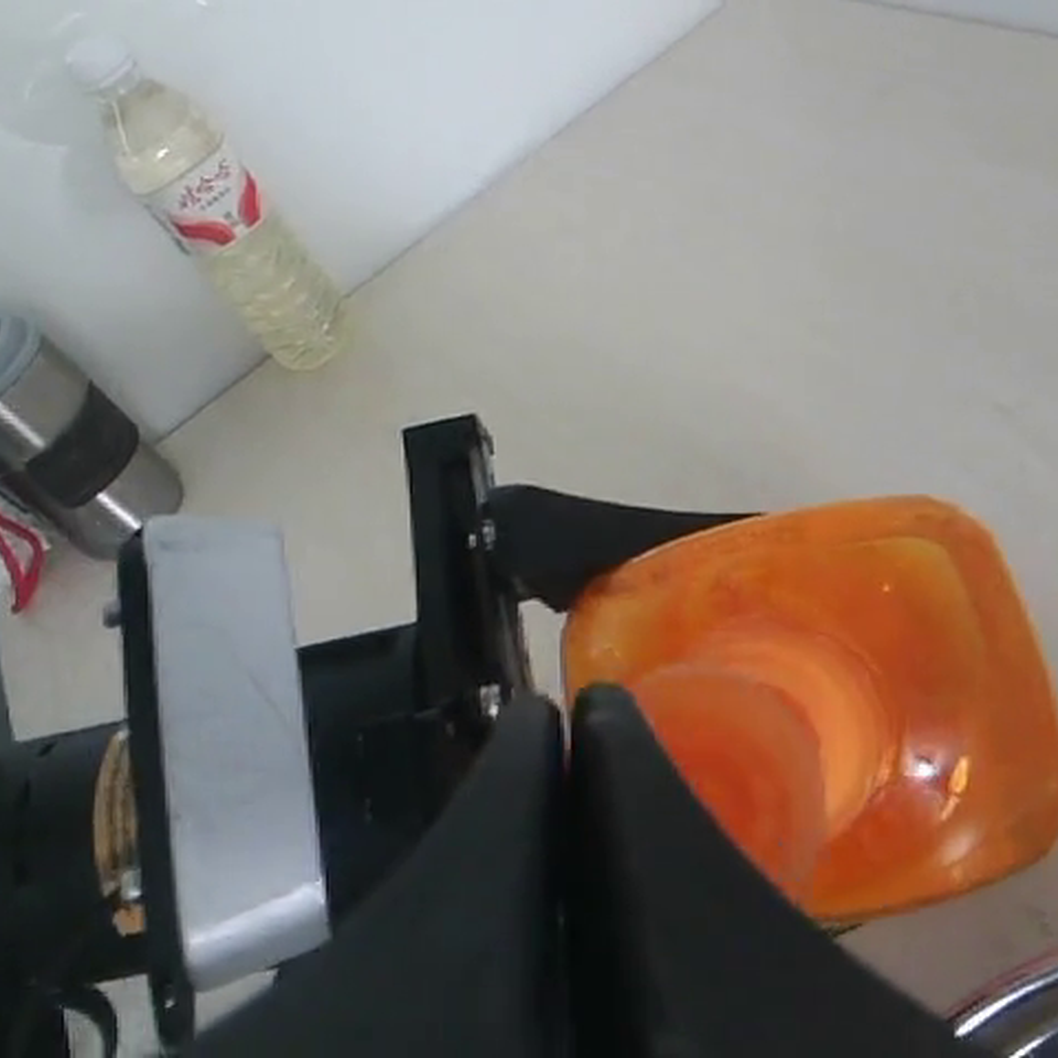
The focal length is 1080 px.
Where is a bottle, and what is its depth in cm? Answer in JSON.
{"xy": [175, 164], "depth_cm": 57.1}
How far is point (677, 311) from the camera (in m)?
0.539
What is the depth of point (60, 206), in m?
0.616
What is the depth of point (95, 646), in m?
0.567
